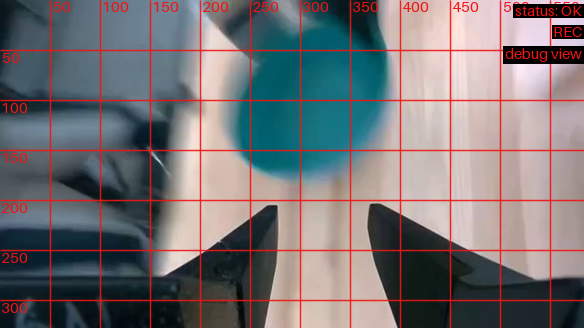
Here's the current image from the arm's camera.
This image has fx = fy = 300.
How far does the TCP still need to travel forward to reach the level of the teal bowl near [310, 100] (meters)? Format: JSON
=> {"result_m": 0.157}
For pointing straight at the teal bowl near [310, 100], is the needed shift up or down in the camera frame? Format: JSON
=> {"result": "up"}
